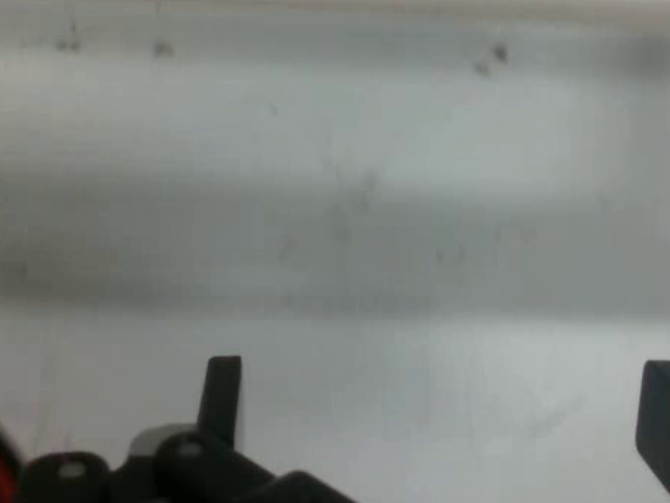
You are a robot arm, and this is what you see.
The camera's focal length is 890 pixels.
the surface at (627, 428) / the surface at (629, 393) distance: 1.1 centimetres
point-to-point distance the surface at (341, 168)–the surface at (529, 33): 8.2 centimetres
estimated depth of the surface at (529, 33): 31.5 centimetres
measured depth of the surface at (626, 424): 30.0 centimetres
